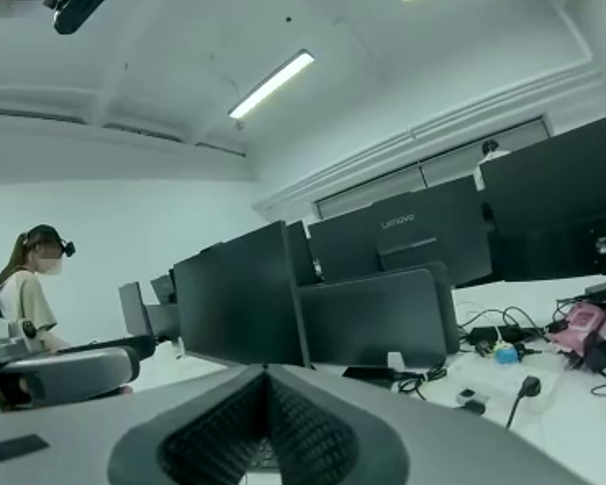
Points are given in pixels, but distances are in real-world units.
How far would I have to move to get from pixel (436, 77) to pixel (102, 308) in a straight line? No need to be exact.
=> 4.6 metres.
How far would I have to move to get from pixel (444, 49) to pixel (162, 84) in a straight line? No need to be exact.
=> 3.5 metres.
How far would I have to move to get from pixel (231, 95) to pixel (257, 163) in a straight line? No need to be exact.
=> 1.4 metres.
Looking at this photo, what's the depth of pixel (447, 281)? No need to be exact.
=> 0.5 metres.
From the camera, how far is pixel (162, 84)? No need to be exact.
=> 2.4 metres.
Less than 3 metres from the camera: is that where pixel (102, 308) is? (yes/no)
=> Yes.
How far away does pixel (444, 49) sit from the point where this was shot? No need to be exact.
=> 2.4 metres.
